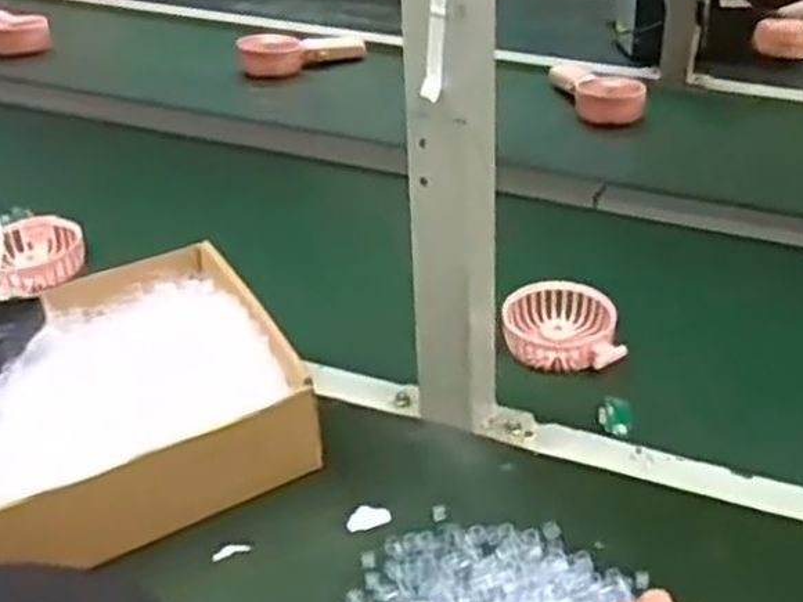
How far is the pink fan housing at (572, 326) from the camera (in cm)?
74.8
